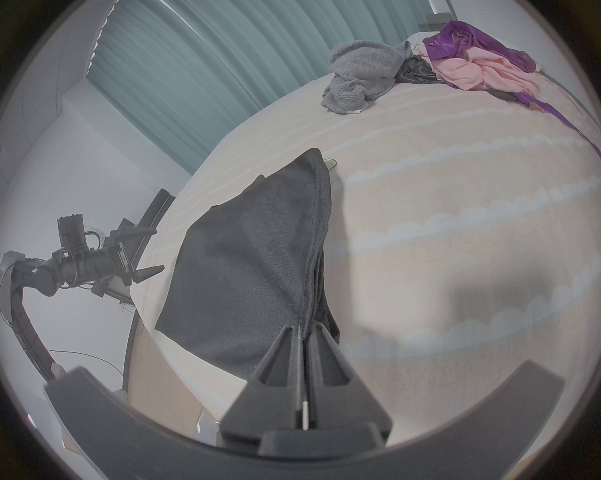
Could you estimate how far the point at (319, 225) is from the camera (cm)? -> Roughly 13.0 centimetres.
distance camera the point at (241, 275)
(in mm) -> Roughly 151 millimetres.
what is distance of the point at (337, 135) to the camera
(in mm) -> Roughly 224 millimetres.
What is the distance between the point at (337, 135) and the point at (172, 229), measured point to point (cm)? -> Roughly 58.8 centimetres.
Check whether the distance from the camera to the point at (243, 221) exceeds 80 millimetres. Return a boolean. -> True
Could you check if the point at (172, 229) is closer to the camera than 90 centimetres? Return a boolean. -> True
